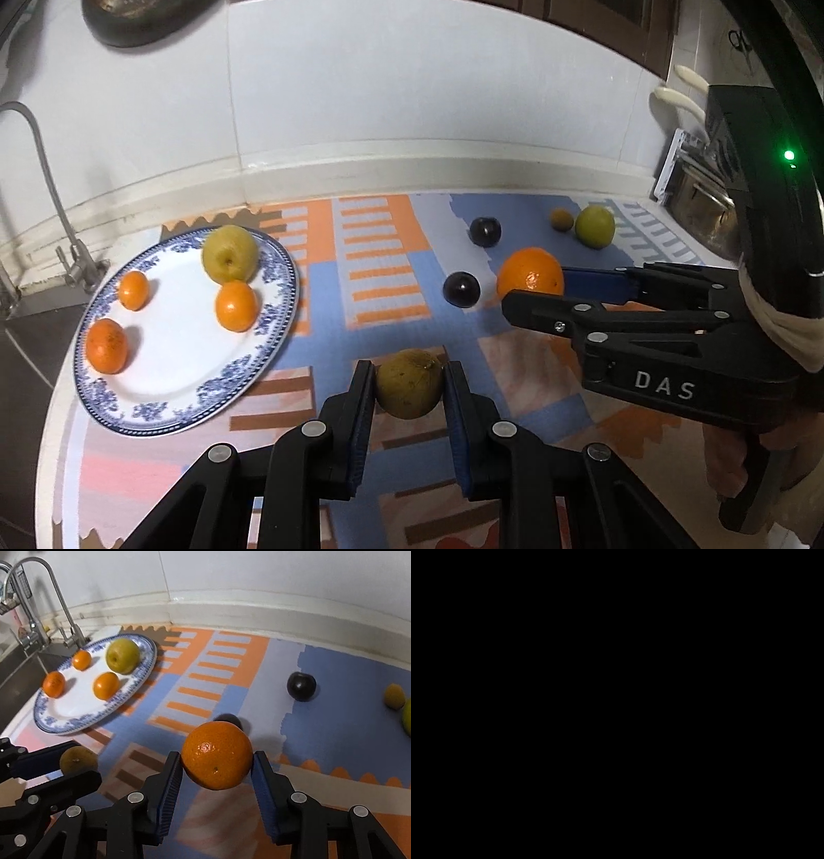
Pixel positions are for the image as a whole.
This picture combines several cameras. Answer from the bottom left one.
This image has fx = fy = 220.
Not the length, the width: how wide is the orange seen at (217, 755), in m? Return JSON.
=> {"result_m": 0.039}
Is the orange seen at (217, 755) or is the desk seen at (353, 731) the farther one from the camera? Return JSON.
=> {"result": "desk"}
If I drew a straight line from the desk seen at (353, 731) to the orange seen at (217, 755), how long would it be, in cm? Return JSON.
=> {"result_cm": 14.7}
